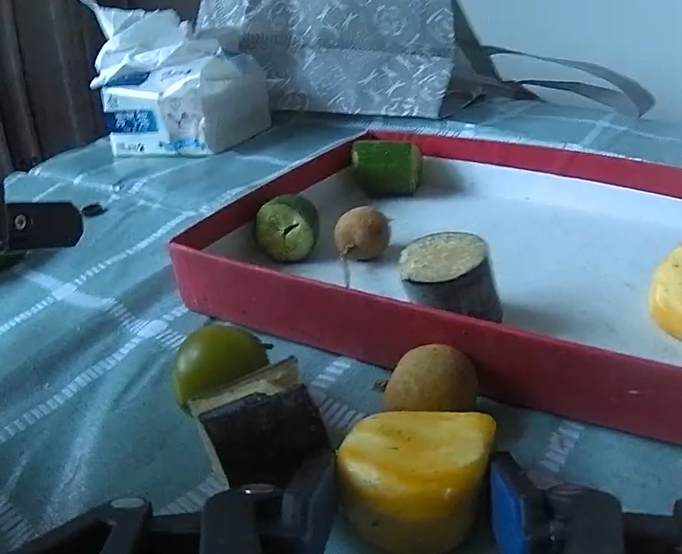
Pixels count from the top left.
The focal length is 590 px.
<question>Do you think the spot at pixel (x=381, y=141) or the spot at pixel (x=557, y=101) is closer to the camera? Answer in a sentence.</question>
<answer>The nearer one is the spot at pixel (x=381, y=141).</answer>
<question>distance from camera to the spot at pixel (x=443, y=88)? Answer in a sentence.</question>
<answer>It's 498 millimetres away.</answer>
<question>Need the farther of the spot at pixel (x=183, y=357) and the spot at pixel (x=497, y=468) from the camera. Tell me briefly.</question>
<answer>Probably the spot at pixel (x=183, y=357).</answer>
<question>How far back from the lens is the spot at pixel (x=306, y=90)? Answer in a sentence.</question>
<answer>The spot at pixel (x=306, y=90) sits about 553 millimetres away.</answer>
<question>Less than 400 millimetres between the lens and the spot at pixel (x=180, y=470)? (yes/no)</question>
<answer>Yes.</answer>
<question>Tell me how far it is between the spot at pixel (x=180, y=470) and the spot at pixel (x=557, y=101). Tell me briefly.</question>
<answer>Looks like 522 millimetres.</answer>
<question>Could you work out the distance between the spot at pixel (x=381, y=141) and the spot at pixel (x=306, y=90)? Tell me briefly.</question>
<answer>~216 millimetres</answer>
